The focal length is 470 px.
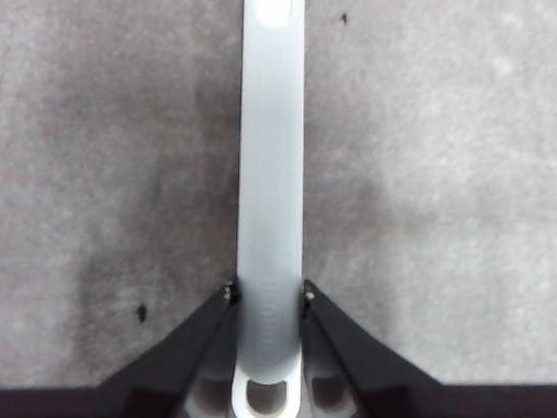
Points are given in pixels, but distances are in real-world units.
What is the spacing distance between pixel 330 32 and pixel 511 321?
0.379 feet

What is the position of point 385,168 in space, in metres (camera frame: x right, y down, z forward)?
(0.036, -0.014, 0.158)

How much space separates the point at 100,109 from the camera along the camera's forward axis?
5.51 inches

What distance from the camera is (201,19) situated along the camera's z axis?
0.506 ft

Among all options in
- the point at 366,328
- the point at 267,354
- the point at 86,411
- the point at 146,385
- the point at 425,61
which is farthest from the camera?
the point at 425,61

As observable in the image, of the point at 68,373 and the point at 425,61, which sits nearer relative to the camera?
the point at 68,373

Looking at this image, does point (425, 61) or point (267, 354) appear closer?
point (267, 354)

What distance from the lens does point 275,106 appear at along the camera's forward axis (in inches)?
5.00

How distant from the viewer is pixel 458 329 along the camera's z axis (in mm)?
153

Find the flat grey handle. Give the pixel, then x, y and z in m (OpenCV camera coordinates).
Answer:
(270,159), at (-0.002, -0.013, 0.125)

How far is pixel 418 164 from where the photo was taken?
0.162 metres

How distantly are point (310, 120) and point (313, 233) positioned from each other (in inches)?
1.51

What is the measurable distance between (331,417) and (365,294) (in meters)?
0.055

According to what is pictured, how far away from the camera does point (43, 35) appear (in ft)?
0.462

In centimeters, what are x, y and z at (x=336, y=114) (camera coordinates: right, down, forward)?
(2.0, -3.2, 15.9)

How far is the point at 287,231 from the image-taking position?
0.123 m

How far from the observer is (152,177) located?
0.457 feet

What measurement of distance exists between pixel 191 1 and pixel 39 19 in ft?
0.155
